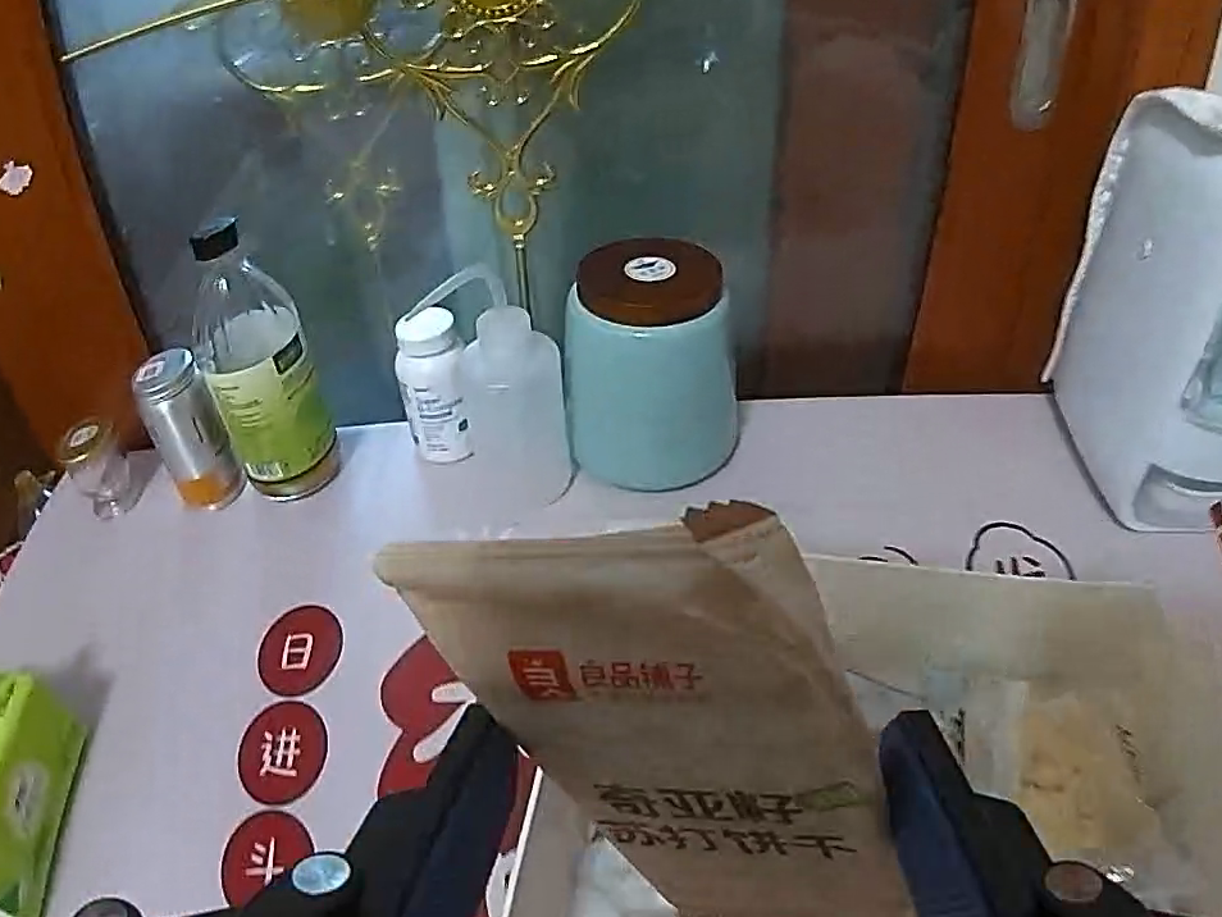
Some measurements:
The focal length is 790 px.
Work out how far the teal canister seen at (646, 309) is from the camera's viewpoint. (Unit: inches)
16.5
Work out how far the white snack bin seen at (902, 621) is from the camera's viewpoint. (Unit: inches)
14.8
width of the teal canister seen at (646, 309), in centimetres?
9.5
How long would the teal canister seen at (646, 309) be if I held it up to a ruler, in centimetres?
15.4
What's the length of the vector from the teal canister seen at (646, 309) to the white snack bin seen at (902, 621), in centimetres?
21.4
